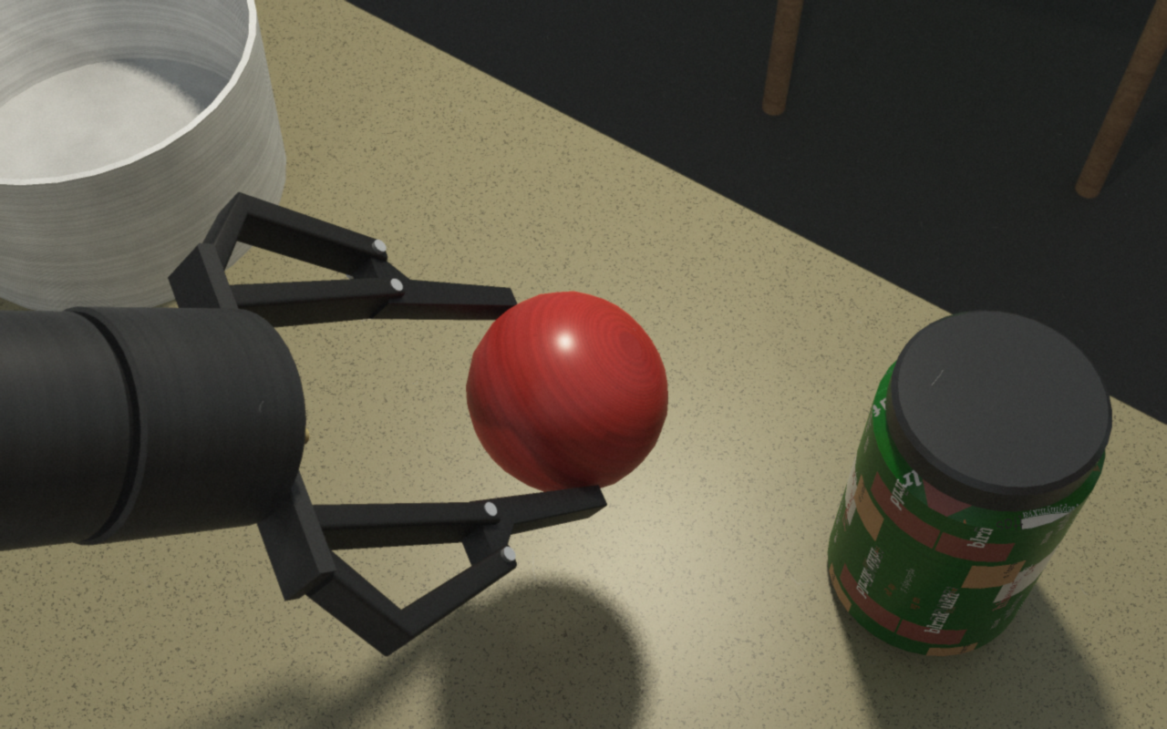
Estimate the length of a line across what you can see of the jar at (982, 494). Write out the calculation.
True size ~ 7.8 cm
Edge pixels: (866, 422), (1060, 542)
Size in the image = sqrt((1060 - 866)**2 + (542 - 422)**2) = 228 px
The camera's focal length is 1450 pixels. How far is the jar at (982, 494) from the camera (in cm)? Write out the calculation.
Distance = focal length * true size / size in the image = 1450 * 7.8 / 228 = 49.6 cm
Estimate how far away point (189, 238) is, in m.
0.647
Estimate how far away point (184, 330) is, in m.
0.369
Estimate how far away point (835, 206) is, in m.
1.679
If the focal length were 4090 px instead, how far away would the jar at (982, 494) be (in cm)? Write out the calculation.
Distance = focal length * true size / size in the image = 4090 * 7.8 / 228 = 139.9 cm
